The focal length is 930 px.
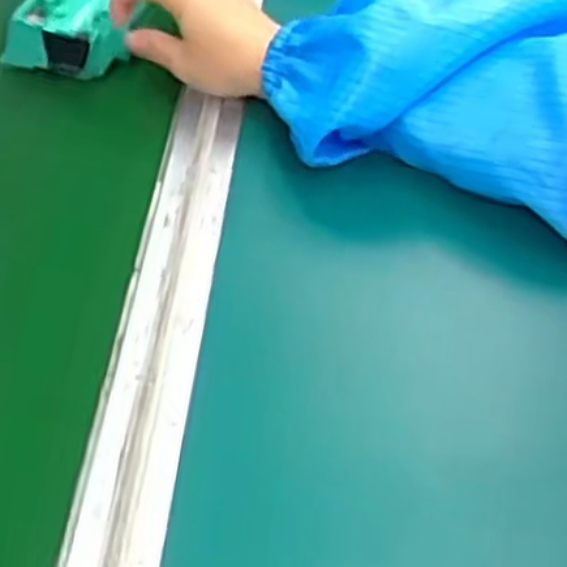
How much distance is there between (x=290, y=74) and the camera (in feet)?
1.575

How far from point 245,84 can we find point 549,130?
175 mm

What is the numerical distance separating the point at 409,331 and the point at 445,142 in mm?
142

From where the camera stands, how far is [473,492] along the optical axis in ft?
1.776

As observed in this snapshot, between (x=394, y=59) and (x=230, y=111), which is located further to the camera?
(x=230, y=111)

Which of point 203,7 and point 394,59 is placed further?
point 203,7

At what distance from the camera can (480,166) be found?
1.412 ft

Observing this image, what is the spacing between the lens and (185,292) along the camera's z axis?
1.464ft

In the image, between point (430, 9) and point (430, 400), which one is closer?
point (430, 9)

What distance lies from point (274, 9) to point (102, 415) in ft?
1.141

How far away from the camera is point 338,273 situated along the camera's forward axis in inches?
21.53

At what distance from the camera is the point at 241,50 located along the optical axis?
0.504 m

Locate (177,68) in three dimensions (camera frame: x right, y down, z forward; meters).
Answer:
(-0.059, -0.122, 0.525)

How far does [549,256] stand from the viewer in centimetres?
47.4

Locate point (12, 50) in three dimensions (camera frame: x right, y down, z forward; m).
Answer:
(-0.165, -0.142, 0.571)

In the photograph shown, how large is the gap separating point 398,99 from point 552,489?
0.807ft

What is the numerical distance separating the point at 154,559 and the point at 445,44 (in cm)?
26.8

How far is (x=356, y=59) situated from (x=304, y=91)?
4.0 centimetres

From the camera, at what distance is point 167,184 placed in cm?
50.7

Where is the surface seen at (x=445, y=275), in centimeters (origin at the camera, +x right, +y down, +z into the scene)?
(9.4, -0.5, 53.7)

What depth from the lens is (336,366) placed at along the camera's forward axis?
55.1cm
